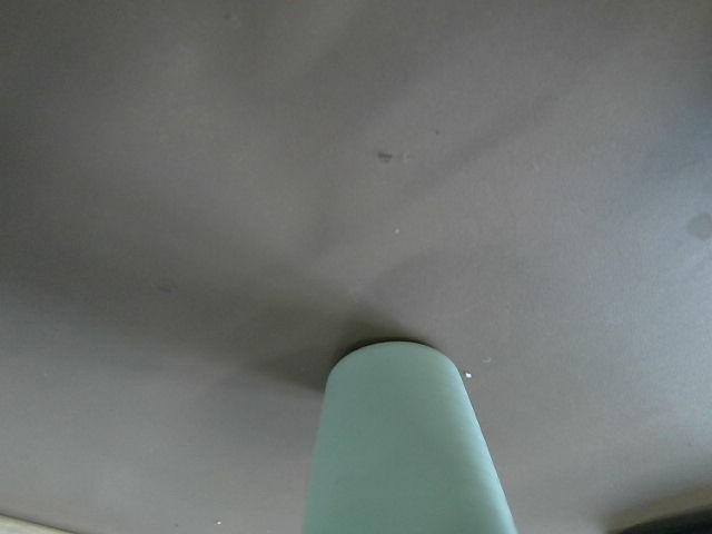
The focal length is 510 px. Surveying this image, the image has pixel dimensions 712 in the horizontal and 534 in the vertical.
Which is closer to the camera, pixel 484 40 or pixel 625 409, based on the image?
pixel 484 40

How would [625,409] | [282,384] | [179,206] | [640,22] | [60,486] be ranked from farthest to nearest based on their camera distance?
[60,486] > [625,409] > [282,384] > [179,206] > [640,22]

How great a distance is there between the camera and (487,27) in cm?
12.9

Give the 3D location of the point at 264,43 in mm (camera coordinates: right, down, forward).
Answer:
(-23, -56, 130)

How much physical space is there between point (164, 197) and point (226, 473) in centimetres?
18.5

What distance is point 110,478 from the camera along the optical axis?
0.284 metres

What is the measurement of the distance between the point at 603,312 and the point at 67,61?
200mm

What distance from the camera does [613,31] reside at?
0.131m

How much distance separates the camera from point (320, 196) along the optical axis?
162mm

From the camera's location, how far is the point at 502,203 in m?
0.166

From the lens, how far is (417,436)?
16.6 centimetres

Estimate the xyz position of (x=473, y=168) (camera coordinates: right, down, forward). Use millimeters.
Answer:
(35, -30, 157)

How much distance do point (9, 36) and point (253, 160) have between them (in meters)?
0.066

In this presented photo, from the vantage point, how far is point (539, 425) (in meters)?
0.263

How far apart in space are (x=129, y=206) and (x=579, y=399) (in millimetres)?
215

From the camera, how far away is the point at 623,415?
0.259m

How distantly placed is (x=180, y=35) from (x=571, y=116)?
0.107 m

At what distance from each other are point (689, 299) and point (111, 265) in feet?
0.713

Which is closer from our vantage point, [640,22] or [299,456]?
[640,22]

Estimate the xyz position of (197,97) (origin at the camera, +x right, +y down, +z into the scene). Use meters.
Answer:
(-0.043, -0.045, 0.138)

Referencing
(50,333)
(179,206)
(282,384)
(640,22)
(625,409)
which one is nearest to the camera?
(640,22)

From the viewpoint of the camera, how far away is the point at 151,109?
0.460 feet

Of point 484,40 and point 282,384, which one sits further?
point 282,384
